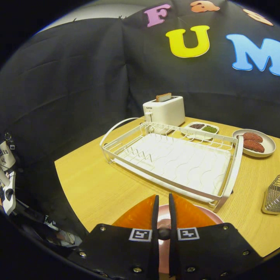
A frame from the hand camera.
I'm trying to tell which is farther from the camera, the point at (133, 199) or the point at (266, 140). Reply in plain English.
Between the point at (133, 199) and the point at (266, 140), the greater distance from the camera belongs to the point at (266, 140).

Is the point at (117, 225) farther from the camera than the point at (148, 131), or is it the other way around? Reply in plain English.
From the camera's viewpoint, the farther of the point at (117, 225) and the point at (148, 131) is the point at (148, 131).

The point at (87, 173) — depth (cm)? Reply in plain English.
The point at (87, 173) appears at a camera distance of 40.2 cm.

Estimate the distance from the camera to the point at (158, 97). I need it in cm. Reply in plain English.
The point at (158, 97) sits 57.6 cm from the camera.

How much is the distance from the point at (87, 173) to the point at (133, 199) (cm)? Reply in plain English.
The Euclidean distance from the point at (87, 173) to the point at (133, 199) measures 20.8 cm.

